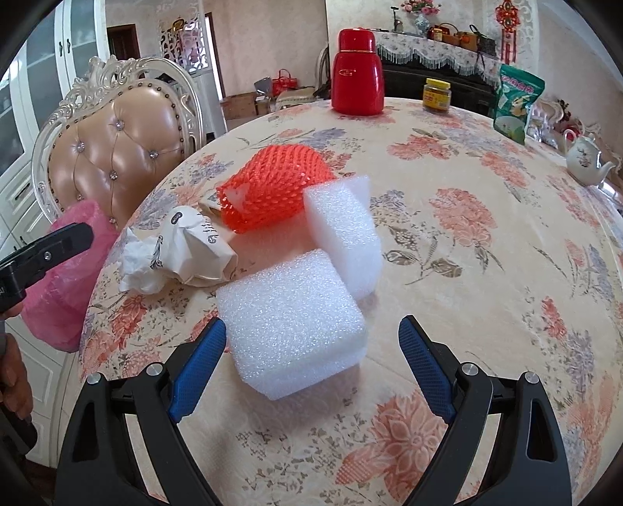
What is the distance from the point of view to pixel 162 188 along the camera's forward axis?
0.332 metres

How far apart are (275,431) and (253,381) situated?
2.07 inches

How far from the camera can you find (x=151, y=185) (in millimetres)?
485

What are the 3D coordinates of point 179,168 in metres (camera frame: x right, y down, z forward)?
(-0.250, -0.166, 0.377)

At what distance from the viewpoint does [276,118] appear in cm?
52.1

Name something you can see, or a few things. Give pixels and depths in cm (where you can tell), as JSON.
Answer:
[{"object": "green snack bag", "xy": [516, 102]}, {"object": "crumpled white tissue", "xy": [135, 268], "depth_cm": 16.8}, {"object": "padded chair", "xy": [116, 147]}, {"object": "yellow-lidded jar", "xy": [436, 94], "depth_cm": 51.1}, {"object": "pink liner", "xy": [65, 272]}, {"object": "orange foam net", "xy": [272, 186]}]

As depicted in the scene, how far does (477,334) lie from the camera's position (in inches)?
5.71

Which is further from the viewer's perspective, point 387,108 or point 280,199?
point 387,108

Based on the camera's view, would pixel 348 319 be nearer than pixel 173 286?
Yes

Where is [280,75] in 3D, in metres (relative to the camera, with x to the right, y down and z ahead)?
(-0.508, -2.865, 2.969)

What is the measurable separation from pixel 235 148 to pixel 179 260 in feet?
1.043

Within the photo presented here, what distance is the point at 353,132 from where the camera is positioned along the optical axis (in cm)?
41.7

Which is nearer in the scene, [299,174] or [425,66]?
[299,174]

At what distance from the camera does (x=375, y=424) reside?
11.5 cm

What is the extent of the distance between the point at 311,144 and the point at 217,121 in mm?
3098

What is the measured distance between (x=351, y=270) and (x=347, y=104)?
1.672ft

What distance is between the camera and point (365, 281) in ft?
0.542

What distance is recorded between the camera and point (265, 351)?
0.339 ft
